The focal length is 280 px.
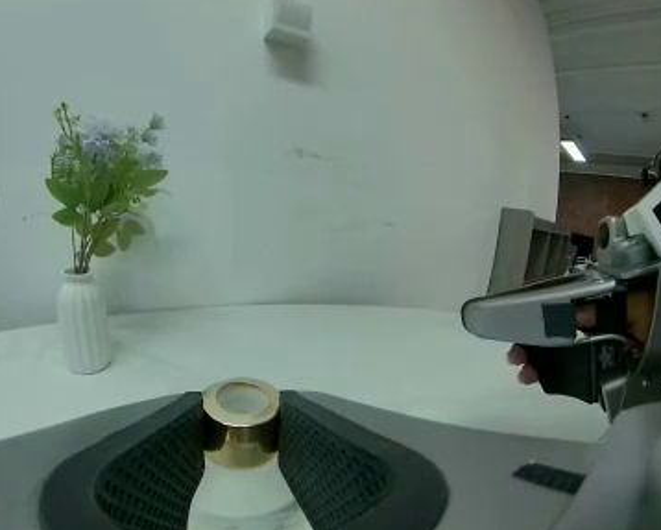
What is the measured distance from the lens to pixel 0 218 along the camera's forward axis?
0.750 feet

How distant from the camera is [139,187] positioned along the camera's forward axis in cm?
26.0

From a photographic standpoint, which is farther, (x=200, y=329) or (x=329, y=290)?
(x=329, y=290)

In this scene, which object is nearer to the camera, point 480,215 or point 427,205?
point 427,205

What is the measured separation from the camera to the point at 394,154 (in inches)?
26.58

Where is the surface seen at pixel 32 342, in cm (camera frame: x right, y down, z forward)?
(-39.6, 11.7, 23.2)

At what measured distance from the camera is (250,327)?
17.26 inches

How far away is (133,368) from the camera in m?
0.26

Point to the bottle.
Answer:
(240,523)

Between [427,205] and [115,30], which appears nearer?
[115,30]

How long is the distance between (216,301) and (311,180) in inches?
12.02

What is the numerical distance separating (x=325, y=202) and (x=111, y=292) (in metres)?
0.45

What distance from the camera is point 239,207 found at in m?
0.48

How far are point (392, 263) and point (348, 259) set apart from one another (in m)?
0.15

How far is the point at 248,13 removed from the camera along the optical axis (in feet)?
1.32

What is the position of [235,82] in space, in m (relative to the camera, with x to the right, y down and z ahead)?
(-0.148, -0.328, 0.420)

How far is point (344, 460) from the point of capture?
0.232 feet

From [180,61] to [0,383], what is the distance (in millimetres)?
542
